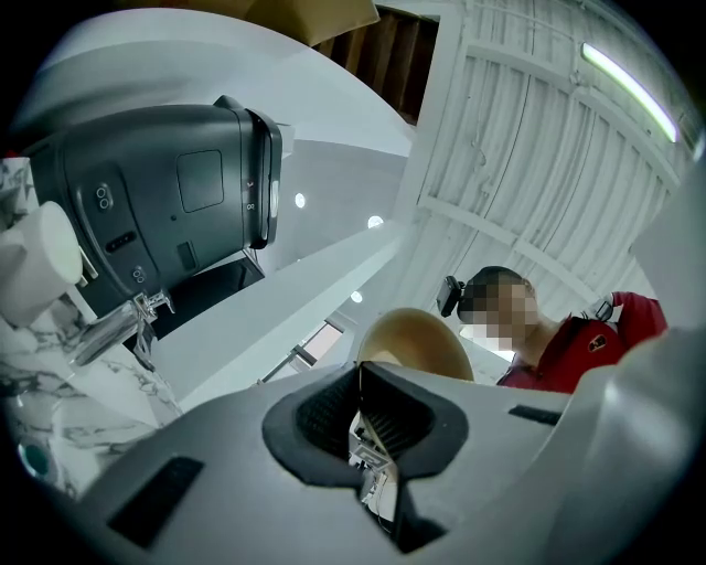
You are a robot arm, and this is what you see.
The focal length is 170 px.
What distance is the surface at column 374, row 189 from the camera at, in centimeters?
approx. 255.8 centimeters

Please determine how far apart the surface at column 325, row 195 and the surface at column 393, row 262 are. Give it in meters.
approx. 2.104 meters

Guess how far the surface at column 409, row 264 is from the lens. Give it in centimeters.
approx. 209.5 centimeters

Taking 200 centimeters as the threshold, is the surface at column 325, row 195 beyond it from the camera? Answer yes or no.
yes

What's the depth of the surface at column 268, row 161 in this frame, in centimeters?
approx. 40.5 centimeters

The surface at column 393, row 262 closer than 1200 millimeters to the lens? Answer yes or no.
no

